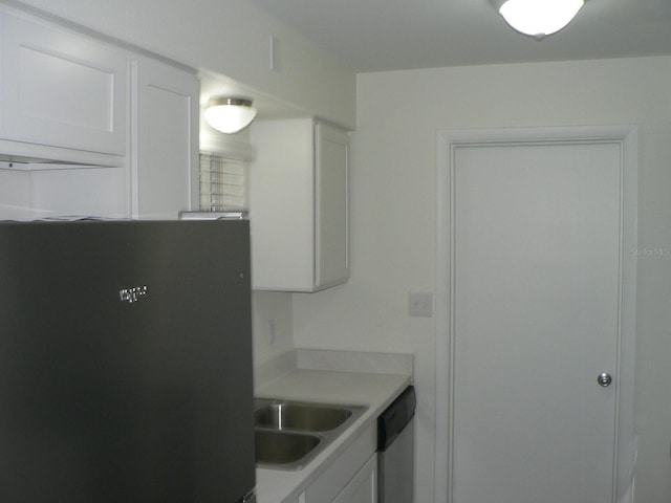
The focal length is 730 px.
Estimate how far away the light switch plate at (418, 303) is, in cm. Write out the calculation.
Endpoints: (420, 291), (420, 317)
True span ≈ 12.5 cm
Span in the image = 317 - 291 = 26 px
Depth = focal length · true span / span in the image = 730 · 12.5 / 26 = 351.0 cm
